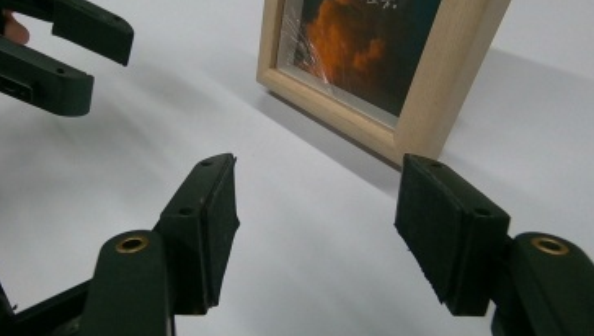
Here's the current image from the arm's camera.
Compare the depth of point (297, 315) and point (374, 172). Which is farther? Answer in a sentence. Checking point (297, 315) against point (374, 172), the farther from the camera turns out to be point (374, 172).
Guess how far point (108, 53) is from the lens. Answer in a sentence. From where the picture was taken, point (108, 53) is about 7 inches away.
I'd like the distance from the camera to point (230, 5). Answer in a sentence. The estimated depth of point (230, 5) from the camera is 12 inches.
I'd like the distance from the camera to point (149, 33). Answer in a sentence. By my estimate, point (149, 33) is 12 inches from the camera.
Distance, point (558, 229) to point (230, 5)? Answer in a sentence. As the crow flies, point (558, 229) to point (230, 5) is 12 inches.
